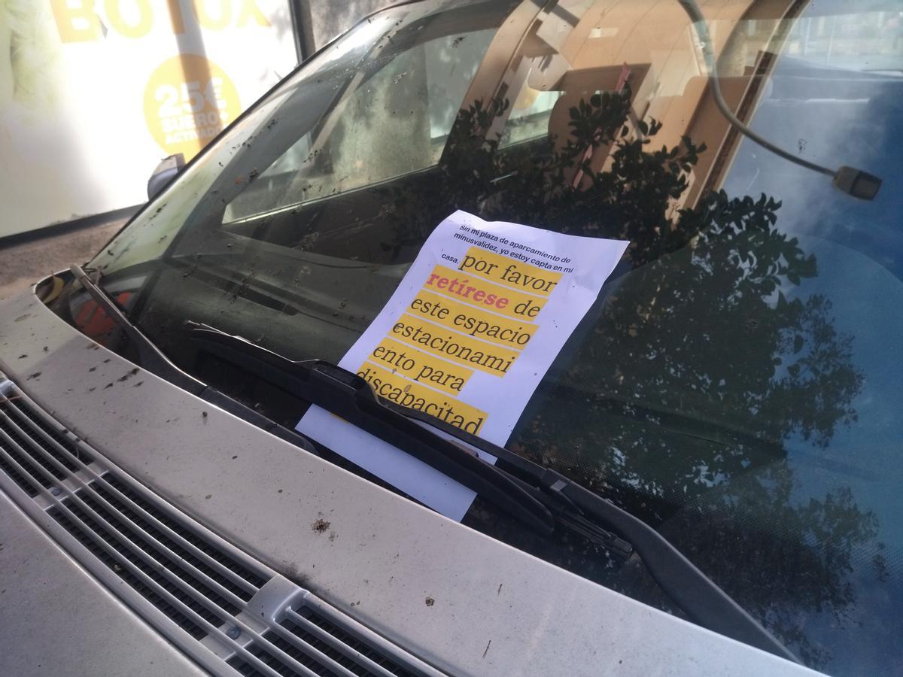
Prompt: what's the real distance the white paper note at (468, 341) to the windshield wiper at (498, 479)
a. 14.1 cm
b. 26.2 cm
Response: a. 14.1 cm

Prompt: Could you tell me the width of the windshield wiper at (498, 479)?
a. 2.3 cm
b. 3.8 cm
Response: b. 3.8 cm

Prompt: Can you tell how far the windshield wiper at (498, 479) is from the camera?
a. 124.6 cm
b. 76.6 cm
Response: b. 76.6 cm

